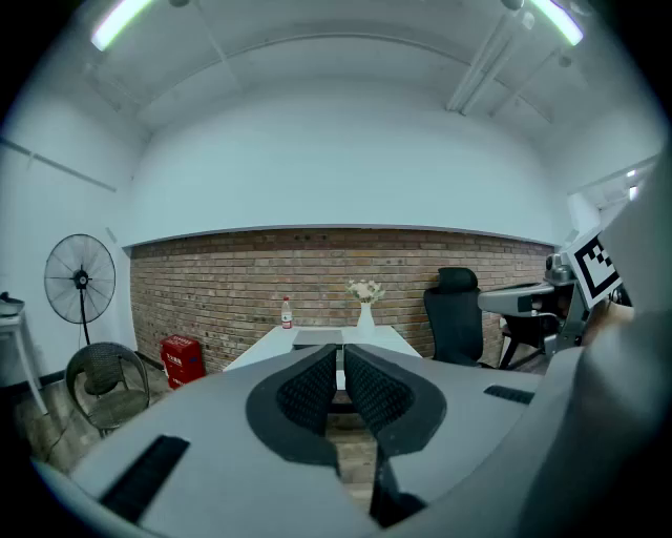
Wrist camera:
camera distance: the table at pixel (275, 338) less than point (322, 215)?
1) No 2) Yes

2

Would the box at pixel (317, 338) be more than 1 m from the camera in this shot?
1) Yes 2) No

2

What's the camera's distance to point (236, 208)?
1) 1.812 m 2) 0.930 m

2

